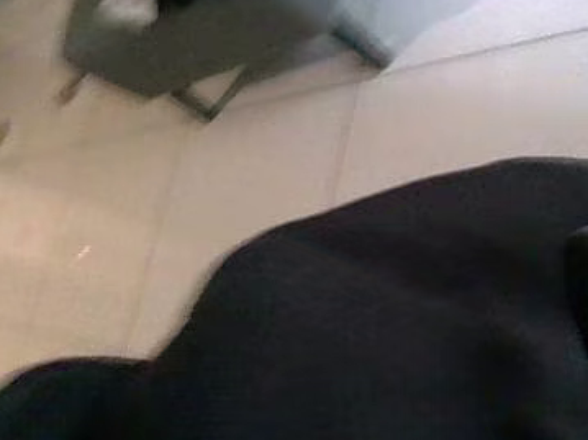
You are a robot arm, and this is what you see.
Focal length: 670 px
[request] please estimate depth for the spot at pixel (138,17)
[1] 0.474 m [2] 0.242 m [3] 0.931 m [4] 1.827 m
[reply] 3
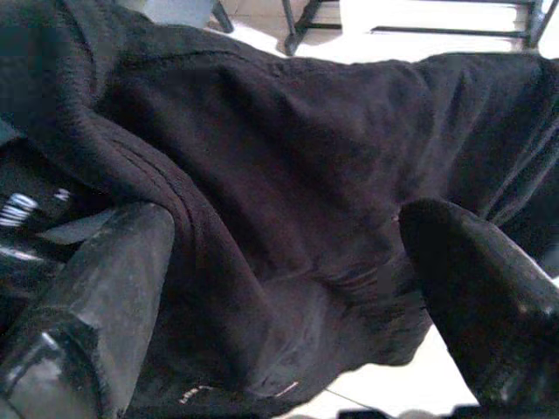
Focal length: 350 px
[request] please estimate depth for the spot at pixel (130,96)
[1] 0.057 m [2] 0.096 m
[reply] 2
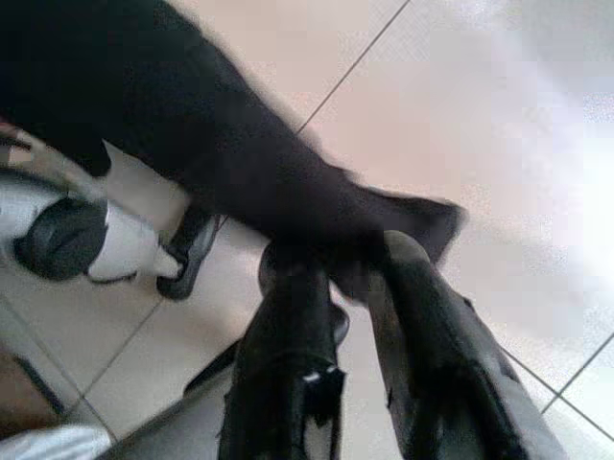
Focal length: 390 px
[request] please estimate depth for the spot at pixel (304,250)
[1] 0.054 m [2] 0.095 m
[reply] 2
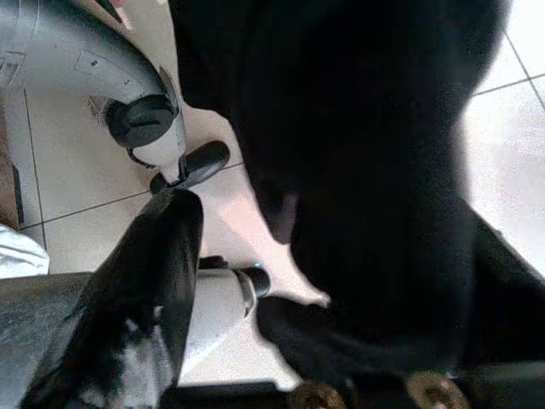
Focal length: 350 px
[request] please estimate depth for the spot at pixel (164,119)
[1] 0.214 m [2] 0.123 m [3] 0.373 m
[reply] 3
